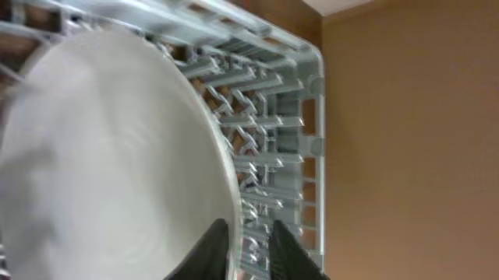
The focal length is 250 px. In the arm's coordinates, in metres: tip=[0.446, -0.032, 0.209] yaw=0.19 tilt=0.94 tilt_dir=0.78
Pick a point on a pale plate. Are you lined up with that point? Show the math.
Pale plate: pixel (110, 156)
Where the gripper would land if it went straight down: (82, 181)
Error right in the image ≈ -0.010 m (measured in the arm's xy plane; from this camera angle, the point appears right of the landing spot)
Error up in the image ≈ 0.025 m
Image right, in the arm's axes = (cos(yaw), sin(yaw)) = (cos(0.19), sin(0.19)) = (0.982, 0.189)
Image up, in the arm's axes = (-sin(yaw), cos(yaw)) = (-0.189, 0.982)
Move = error right · image right + error up · image up = -0.010 · (0.982, 0.189) + 0.025 · (-0.189, 0.982) = (-0.015, 0.023) m
New position = tip + move = (0.446, -0.032) + (-0.015, 0.023) = (0.431, -0.009) m
Length of the move = √((-0.015)² + 0.023²) = 0.027 m
Lined up (within 0.02 m)? 0.027 ≥ 0.02, so no
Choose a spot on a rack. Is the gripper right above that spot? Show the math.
Rack: pixel (273, 140)
Where the gripper would land if it went straight down: (82, 181)
Error right in the image ≈ 0.277 m
Error up in the image ≈ 0.047 m
Image right, in the arm's axes = (cos(yaw), sin(yaw)) = (cos(0.19), sin(0.19)) = (0.982, 0.189)
Image up, in the arm's axes = (-sin(yaw), cos(yaw)) = (-0.189, 0.982)
Move = error right · image right + error up · image up = 0.277 · (0.982, 0.189) + 0.047 · (-0.189, 0.982) = (0.263, 0.099) m
New position = tip + move = (0.446, -0.032) + (0.263, 0.099) = (0.709, 0.067) m
Length of the move = √(0.263² + 0.099²) = 0.281 m
Lined up (within 0.02 m)? 0.281 ≥ 0.02, so no
